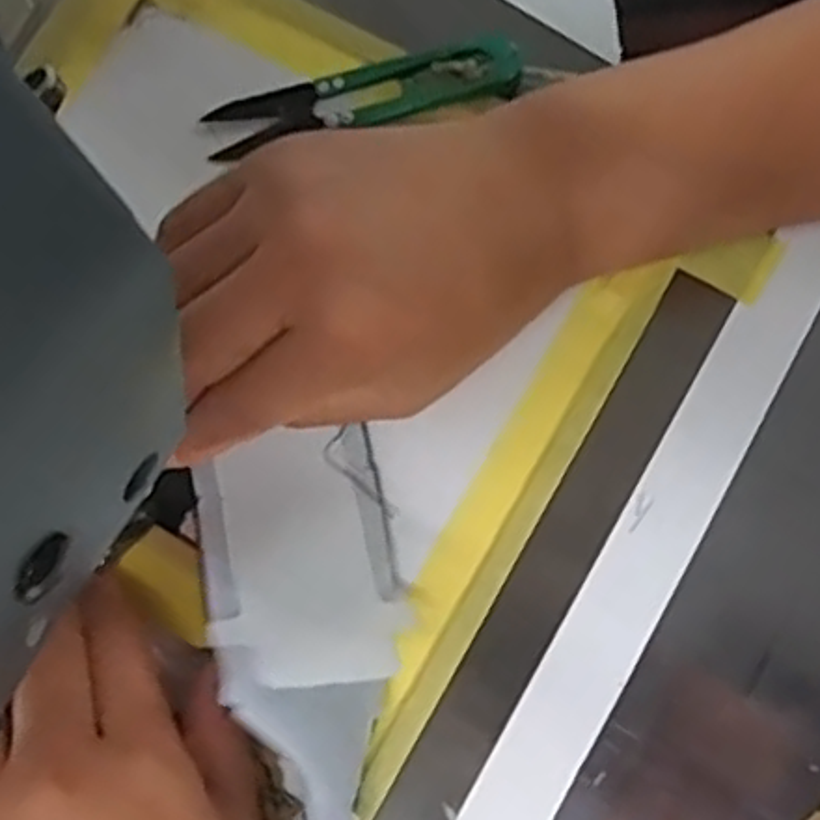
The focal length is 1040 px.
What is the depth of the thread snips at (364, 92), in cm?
34.3
